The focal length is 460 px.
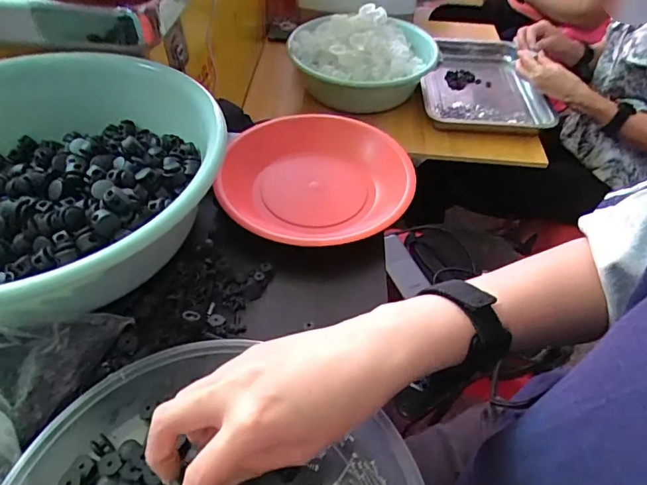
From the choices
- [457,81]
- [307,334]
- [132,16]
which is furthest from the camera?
[457,81]

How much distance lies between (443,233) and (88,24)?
614mm

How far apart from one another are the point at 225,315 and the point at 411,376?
0.560 ft

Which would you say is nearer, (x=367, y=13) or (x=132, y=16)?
(x=132, y=16)

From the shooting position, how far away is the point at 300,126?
1.695ft

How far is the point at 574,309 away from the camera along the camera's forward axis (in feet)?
1.125

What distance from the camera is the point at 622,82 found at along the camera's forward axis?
0.997 metres

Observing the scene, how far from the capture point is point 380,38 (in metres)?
0.961

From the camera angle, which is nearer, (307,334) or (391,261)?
(307,334)

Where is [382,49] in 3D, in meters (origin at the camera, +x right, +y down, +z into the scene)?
(0.122, -0.396, 0.941)

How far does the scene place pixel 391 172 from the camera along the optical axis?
1.577 ft

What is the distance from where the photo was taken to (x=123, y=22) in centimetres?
45.0

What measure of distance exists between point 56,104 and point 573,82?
3.012 feet

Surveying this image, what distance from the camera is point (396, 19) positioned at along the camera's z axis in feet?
3.496

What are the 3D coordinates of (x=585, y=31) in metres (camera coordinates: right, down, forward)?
(0.829, -0.668, 1.452)

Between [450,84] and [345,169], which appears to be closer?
[345,169]

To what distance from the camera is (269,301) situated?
1.280 feet

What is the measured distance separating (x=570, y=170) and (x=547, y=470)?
3.207 ft

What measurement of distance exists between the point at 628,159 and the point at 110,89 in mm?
991

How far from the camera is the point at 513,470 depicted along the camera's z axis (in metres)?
0.262

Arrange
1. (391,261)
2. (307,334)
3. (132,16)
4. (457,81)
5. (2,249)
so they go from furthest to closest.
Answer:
(457,81)
(391,261)
(132,16)
(2,249)
(307,334)

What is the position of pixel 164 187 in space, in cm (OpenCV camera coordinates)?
(-12.8, -4.4, 36.9)

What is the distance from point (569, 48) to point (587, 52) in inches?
2.76
